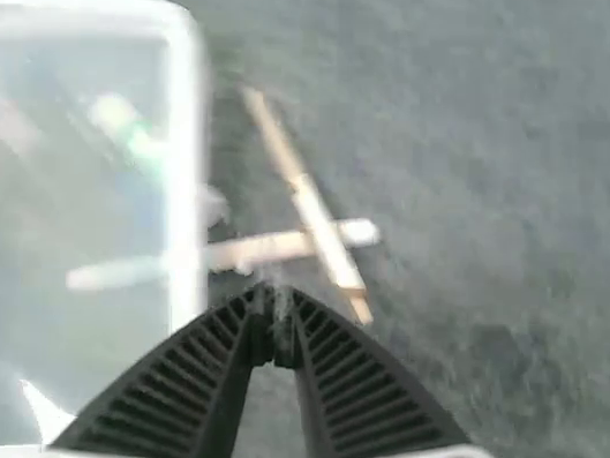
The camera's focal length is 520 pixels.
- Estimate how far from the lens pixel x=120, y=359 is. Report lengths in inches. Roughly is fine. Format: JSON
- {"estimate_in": 9}
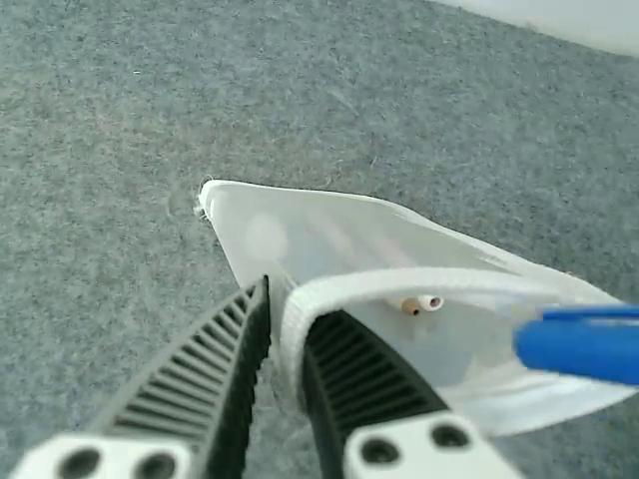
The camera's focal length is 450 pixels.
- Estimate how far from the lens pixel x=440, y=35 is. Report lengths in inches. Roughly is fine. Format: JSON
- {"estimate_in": 17}
